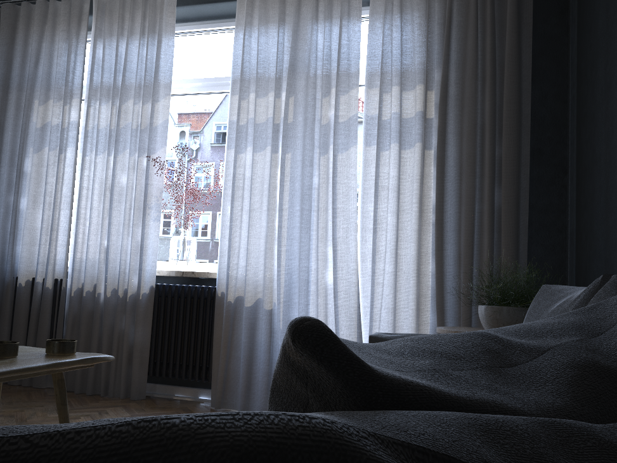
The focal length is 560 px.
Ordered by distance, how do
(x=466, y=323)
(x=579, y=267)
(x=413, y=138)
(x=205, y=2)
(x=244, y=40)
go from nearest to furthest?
(x=579, y=267), (x=466, y=323), (x=413, y=138), (x=244, y=40), (x=205, y=2)

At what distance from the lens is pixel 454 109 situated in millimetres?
3250

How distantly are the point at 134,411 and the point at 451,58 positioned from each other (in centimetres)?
274

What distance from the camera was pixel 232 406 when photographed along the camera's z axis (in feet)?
11.1

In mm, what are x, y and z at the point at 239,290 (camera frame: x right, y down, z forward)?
(-428, 363, 3476)

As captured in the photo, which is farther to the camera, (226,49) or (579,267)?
(226,49)

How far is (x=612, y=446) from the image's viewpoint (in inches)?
13.5

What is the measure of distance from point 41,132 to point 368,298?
2622 millimetres

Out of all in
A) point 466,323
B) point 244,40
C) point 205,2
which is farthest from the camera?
point 205,2

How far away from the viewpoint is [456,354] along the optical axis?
0.51 meters

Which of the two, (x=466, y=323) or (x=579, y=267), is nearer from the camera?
(x=579, y=267)

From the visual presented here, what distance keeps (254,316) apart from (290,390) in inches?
118

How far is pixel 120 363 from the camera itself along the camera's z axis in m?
3.62

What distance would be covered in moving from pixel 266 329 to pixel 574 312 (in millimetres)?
2758

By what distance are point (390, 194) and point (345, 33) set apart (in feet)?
3.39

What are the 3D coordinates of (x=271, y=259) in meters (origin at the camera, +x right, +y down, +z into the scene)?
(-0.22, 0.17, 3.39)

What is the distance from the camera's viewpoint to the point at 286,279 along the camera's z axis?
3.35m

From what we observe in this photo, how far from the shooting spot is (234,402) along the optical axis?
3397 mm

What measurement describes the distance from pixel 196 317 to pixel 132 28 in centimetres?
203

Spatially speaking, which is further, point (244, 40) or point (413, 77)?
point (244, 40)

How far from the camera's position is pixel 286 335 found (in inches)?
16.1

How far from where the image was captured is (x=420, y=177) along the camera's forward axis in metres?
3.26

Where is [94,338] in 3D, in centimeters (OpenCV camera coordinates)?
(-139, 70, 366)
